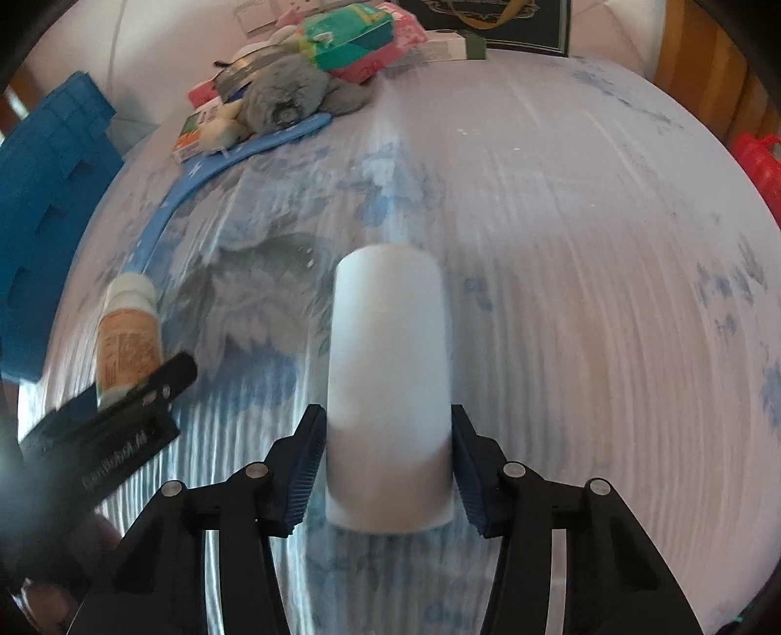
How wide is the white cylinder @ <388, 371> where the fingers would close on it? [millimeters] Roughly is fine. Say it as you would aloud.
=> forty-five millimetres
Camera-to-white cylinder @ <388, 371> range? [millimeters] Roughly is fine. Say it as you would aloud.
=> ninety-nine millimetres
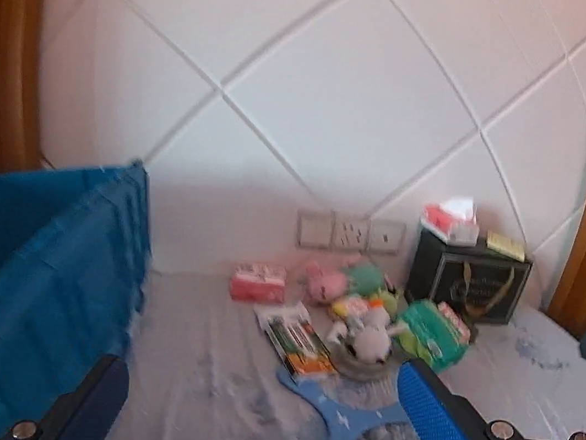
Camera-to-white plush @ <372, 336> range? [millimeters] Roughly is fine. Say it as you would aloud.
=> five hundred twenty-four millimetres
